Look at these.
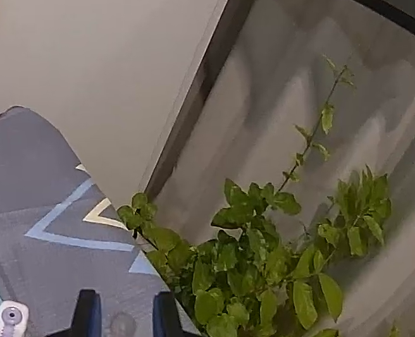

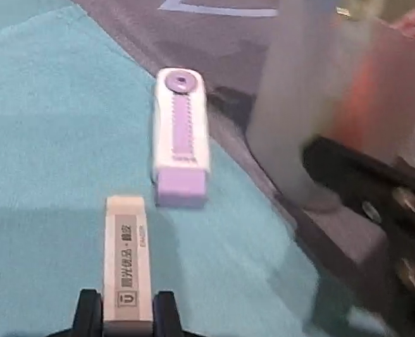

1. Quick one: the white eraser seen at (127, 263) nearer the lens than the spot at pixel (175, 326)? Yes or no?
No
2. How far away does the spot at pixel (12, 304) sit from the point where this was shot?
12 centimetres
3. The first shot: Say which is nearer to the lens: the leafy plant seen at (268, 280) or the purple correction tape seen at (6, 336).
The purple correction tape
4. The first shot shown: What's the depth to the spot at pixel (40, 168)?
41 centimetres
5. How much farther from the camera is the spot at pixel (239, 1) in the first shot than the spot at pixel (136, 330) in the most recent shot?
68 centimetres
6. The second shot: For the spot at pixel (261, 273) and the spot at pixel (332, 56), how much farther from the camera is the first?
2 centimetres
